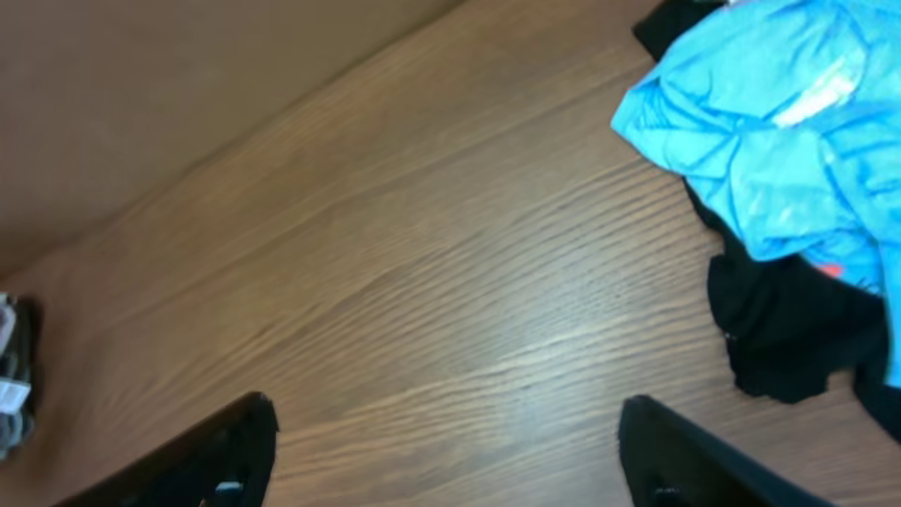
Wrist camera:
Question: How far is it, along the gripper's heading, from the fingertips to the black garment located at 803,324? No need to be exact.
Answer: ~19 centimetres.

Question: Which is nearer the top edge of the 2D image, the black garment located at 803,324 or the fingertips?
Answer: The black garment located at 803,324.

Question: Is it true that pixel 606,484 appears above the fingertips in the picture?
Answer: No.

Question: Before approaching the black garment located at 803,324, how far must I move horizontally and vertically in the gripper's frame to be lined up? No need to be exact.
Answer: Right: 24 centimetres, down: 10 centimetres.

